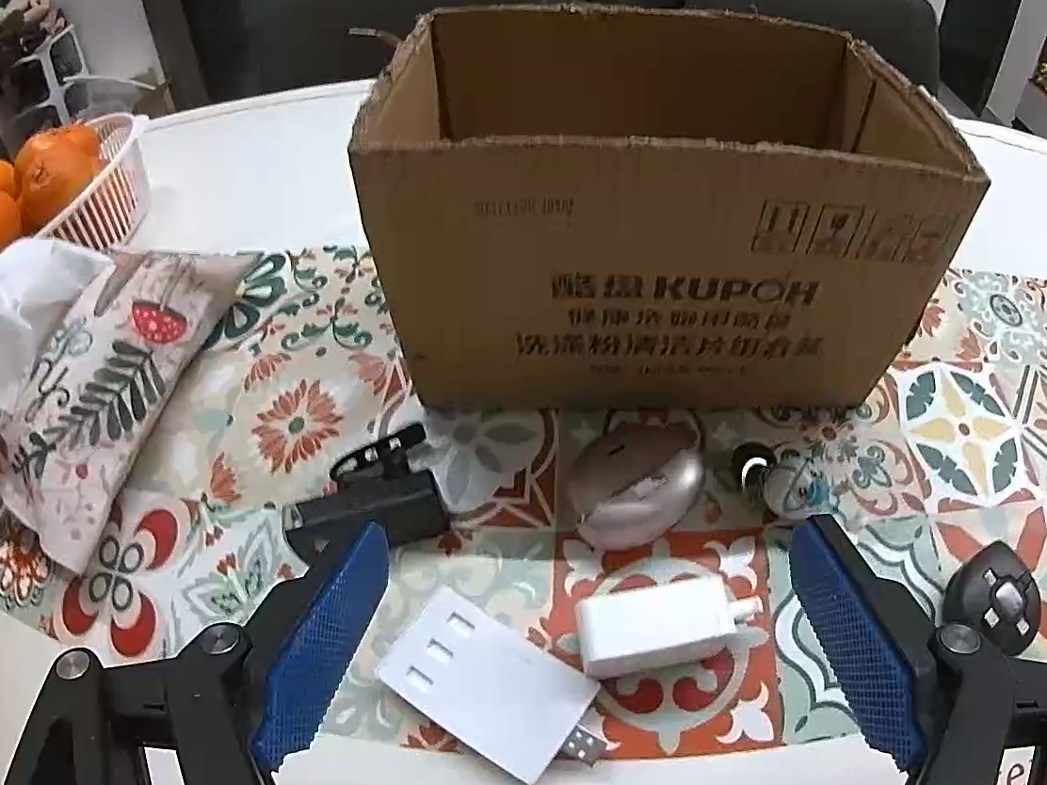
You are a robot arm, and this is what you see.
Measured point to point, the silver oval case near (638,486) and the fabric tissue pouch near (97,377) are 0.282 meters apart.
Comparing the black adapter near (375,504) and the white flat power strip near (488,693), the more distant object is the black adapter.
The silver oval case near (638,486) is approximately 0.057 meters in width.
The white charger near (657,632) is at a depth of 0.176 meters.
The silver oval case near (638,486) and the open cardboard box near (662,236) differ in depth, and the closer of them is the open cardboard box.
In this photo, of the black round remote near (996,599) and the fabric tissue pouch near (97,377), the one closer to the camera is the black round remote.
